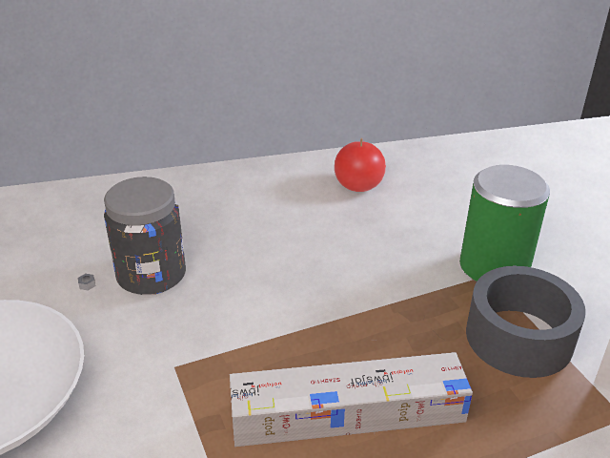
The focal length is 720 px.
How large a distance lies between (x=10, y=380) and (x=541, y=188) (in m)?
0.525

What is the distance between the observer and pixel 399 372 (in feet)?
1.978

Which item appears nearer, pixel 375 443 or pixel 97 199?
pixel 375 443

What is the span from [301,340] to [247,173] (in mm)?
307

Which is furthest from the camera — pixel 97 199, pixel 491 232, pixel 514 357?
pixel 97 199

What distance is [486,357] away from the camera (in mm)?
661

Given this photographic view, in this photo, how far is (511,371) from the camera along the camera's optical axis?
651mm

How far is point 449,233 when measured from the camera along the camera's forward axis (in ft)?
2.709

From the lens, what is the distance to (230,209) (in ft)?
2.823

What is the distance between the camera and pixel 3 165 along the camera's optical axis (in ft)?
8.973

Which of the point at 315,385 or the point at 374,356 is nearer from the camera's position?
the point at 315,385

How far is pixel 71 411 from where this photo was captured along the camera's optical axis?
0.616m

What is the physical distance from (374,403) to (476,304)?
0.146 m

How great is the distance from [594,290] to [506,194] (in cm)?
15.5

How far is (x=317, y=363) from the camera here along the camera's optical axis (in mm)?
663

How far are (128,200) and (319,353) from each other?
0.233 metres

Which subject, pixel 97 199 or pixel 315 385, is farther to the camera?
pixel 97 199

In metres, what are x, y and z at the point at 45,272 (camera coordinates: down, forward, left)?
(0.046, 0.764, 0.276)

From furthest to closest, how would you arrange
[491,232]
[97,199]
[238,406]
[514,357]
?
1. [97,199]
2. [491,232]
3. [514,357]
4. [238,406]

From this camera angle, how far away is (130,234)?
683 millimetres

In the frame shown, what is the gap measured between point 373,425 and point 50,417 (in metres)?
0.257

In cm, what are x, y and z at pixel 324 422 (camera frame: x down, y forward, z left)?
(15.7, 58.4, -1.6)

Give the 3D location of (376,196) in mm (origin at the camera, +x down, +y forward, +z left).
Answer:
(-40, 886, -89)
